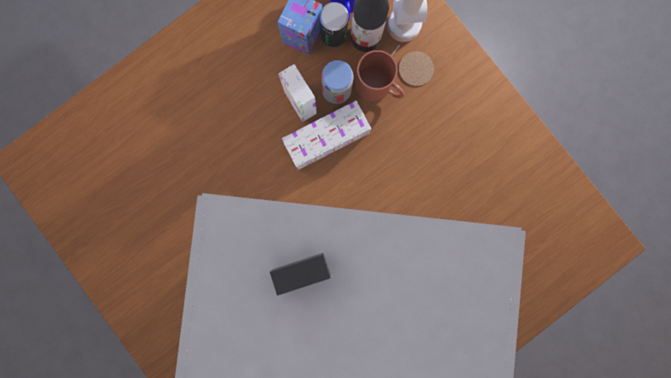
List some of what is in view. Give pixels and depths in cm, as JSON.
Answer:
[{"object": "box", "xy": [300, 22], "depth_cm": 121.0}, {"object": "mug", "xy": [377, 76], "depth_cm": 134.0}, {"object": "coaster", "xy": [416, 69], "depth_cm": 134.2}]

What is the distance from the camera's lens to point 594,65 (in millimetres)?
2235

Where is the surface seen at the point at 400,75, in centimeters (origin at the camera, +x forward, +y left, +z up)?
(134.3, -16.1, 28.1)

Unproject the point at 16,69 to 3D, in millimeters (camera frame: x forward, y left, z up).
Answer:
(2208, 1328, 498)

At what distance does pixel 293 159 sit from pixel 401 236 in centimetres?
60.9

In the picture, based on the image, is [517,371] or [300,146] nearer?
[300,146]

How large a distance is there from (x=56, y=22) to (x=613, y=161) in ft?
7.745

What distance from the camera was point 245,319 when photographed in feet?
2.246

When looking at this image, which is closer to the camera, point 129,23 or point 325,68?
point 325,68

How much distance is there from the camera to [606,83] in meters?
2.230

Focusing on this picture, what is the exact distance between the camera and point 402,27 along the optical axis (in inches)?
51.35

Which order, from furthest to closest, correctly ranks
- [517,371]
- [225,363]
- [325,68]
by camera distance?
[517,371], [325,68], [225,363]

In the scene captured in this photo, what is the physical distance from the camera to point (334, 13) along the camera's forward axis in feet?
4.032

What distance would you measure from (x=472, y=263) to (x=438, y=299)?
0.064 m

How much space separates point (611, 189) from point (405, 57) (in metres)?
1.309

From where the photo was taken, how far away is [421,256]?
693 mm

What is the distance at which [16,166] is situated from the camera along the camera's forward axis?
1318 millimetres

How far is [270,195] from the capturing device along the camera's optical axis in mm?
1320
